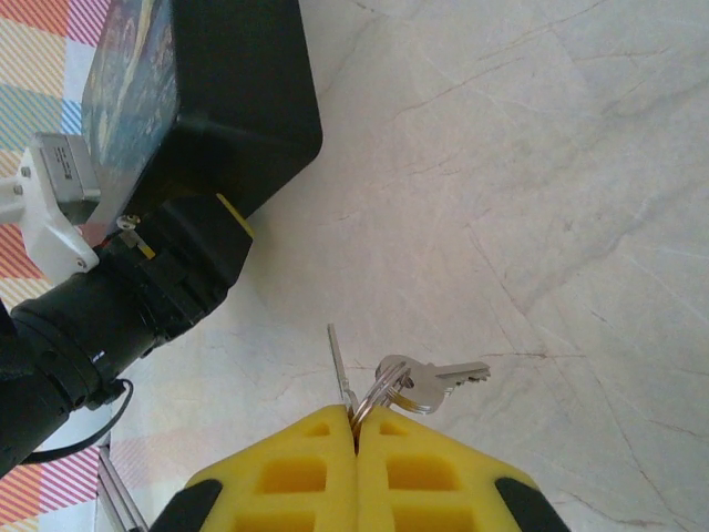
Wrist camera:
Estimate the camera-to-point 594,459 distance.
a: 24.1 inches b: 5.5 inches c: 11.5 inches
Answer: b
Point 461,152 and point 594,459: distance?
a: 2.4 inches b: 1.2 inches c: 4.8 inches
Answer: c
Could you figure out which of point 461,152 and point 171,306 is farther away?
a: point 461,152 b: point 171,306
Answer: b
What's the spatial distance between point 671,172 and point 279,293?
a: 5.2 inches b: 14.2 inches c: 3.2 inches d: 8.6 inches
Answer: d
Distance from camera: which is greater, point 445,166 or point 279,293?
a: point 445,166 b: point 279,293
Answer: b
